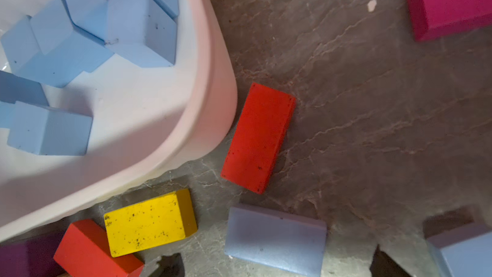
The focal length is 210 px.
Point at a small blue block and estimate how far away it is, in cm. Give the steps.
Pixel: (48, 131)
Opposite edges: (44, 154), (54, 108)
Span in the image = √((54 - 44)² + (154 - 108)²) = 47 px
True span ≈ 3.0 cm
Distance = focal length · true span / span in the image = 210 · 3.0 / 47 = 13.4 cm
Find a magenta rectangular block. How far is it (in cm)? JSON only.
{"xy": [456, 2], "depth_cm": 11.1}
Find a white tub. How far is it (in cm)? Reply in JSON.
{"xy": [164, 112], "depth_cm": 15.3}
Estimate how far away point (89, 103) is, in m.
0.166
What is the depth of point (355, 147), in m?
0.131
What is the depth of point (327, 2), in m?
0.138
